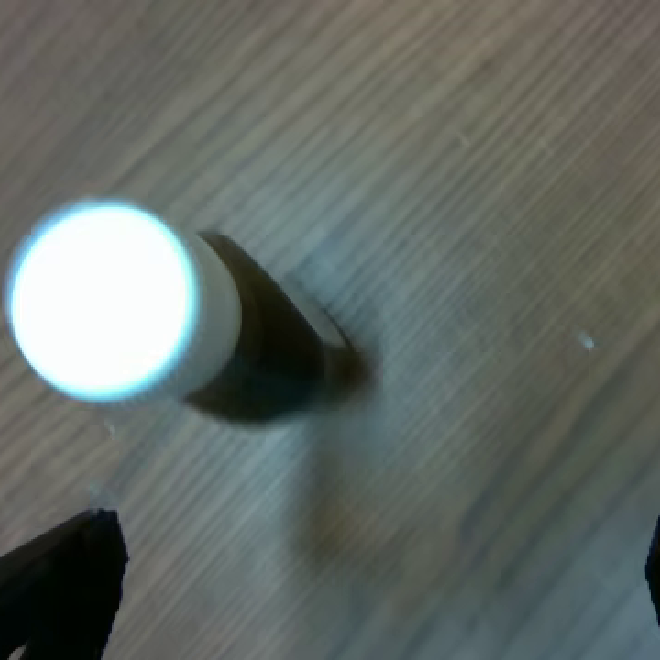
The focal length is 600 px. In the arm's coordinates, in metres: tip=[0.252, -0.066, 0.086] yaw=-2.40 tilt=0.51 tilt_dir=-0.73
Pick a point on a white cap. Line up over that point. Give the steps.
White cap: at (120, 294)
Where the gripper would land: (394, 458)
Offset right in the image ≈ -0.037 m
Offset up in the image ≈ 0.038 m
Image right, in the arm's axes = (cos(yaw), sin(yaw)) = (cos(-2.40), sin(-2.40)) = (-0.737, -0.675)
Image up, in the arm's axes = (-sin(yaw), cos(yaw)) = (0.675, -0.737)
Move = offset right · image right + offset up · image up = -0.037 · (-0.737, -0.675) + 0.038 · (0.675, -0.737) = (0.053, -0.003) m
Target = tip + move = (0.252, -0.066) + (0.053, -0.003) = (0.305, -0.069) m
Length of the move = √(0.053² + (-0.003)²) = 0.053 m
Lined up to begin with (within 0.02 m)? 0.053 ≥ 0.02, so no
